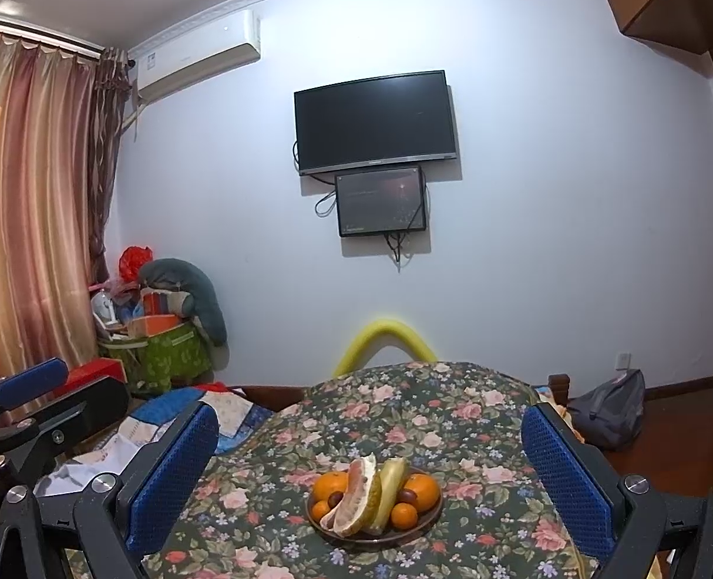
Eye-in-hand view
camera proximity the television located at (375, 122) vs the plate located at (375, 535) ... The plate
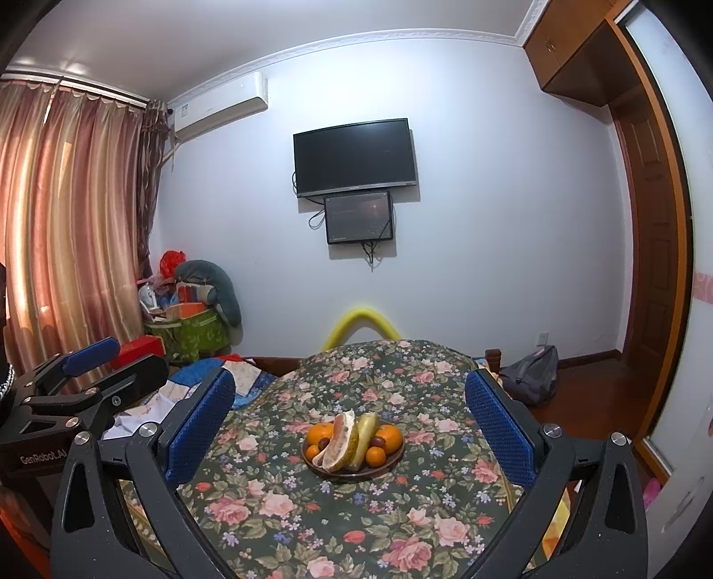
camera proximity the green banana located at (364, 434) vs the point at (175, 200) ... The green banana located at (364, 434)
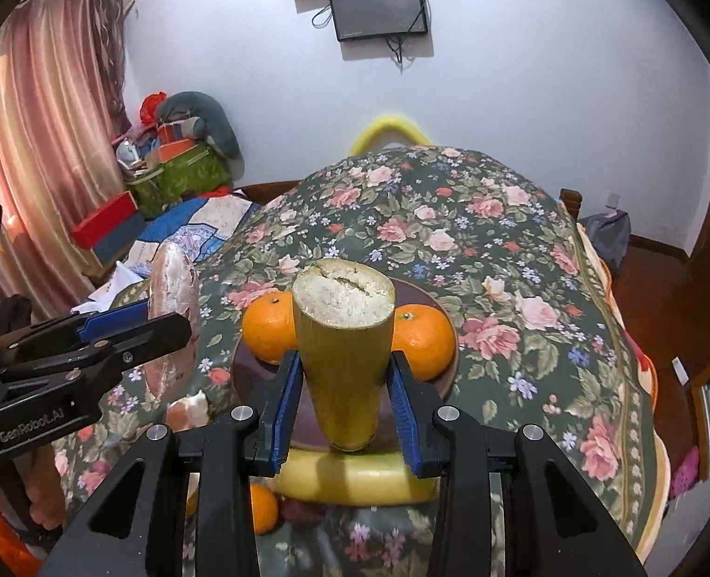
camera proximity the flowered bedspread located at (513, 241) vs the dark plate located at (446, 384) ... The dark plate
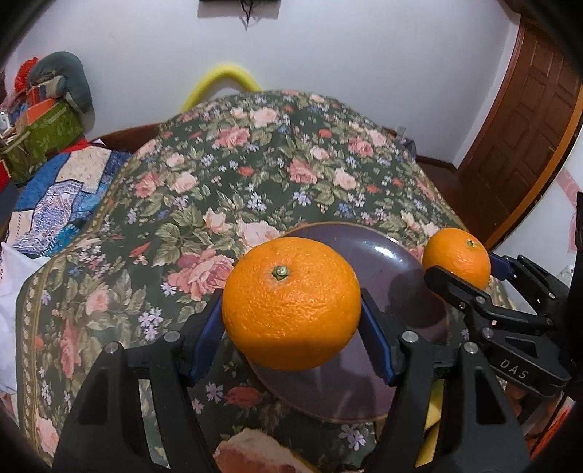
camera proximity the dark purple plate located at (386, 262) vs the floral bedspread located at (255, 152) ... The dark purple plate
